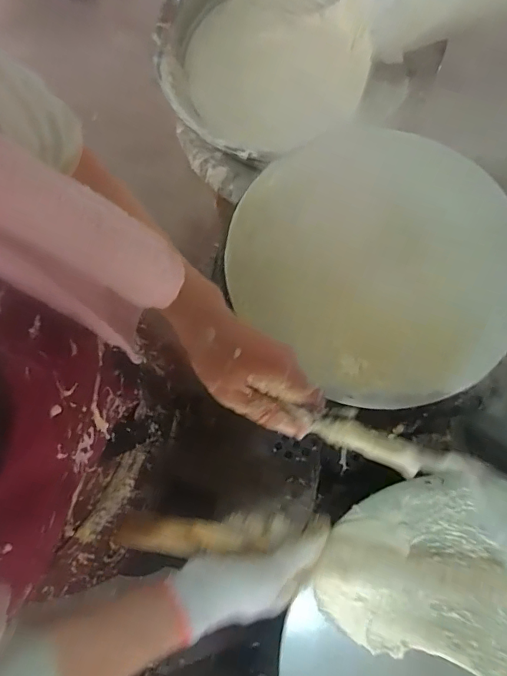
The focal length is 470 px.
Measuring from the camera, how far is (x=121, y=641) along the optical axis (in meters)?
0.387

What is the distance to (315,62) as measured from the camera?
963 mm

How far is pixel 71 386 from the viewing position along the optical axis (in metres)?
0.289

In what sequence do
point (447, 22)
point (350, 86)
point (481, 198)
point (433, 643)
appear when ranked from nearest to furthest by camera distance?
point (433, 643) < point (481, 198) < point (447, 22) < point (350, 86)

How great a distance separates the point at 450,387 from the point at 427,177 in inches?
11.95

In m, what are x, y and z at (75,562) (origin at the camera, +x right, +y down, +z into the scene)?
(-0.205, 0.260, 0.551)

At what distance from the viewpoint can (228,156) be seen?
37.15 inches

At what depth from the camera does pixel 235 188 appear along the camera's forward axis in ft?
3.077

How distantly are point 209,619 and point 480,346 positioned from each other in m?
0.438

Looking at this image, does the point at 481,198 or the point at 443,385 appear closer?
the point at 443,385

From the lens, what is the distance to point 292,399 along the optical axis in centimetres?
34.4

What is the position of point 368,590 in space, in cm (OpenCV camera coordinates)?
(11.9, 26.0, 47.5)

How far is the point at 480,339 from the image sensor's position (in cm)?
58.8

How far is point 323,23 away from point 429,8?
23.1 centimetres

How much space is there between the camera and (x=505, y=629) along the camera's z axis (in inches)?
18.83

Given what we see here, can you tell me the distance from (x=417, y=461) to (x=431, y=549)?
277 millimetres

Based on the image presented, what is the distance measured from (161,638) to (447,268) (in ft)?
1.770

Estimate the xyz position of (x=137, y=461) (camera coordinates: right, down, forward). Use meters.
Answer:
(-0.137, 0.148, 0.568)

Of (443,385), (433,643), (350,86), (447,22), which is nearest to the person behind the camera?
(433,643)

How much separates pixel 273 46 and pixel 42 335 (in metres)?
0.911

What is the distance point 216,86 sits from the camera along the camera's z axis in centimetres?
96.6

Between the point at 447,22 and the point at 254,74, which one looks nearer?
the point at 447,22

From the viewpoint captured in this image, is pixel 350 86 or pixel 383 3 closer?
pixel 383 3
